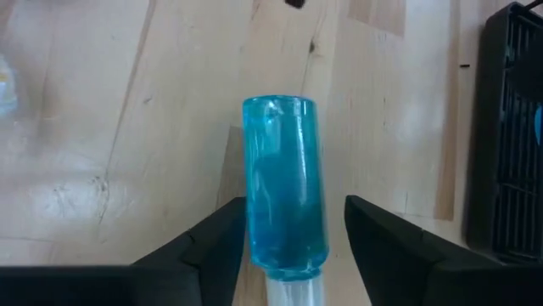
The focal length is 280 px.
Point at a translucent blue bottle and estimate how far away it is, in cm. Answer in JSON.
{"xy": [285, 201], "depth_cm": 9.4}
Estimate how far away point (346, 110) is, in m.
0.140
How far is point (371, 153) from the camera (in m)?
0.142
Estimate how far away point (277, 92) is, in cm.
12.9
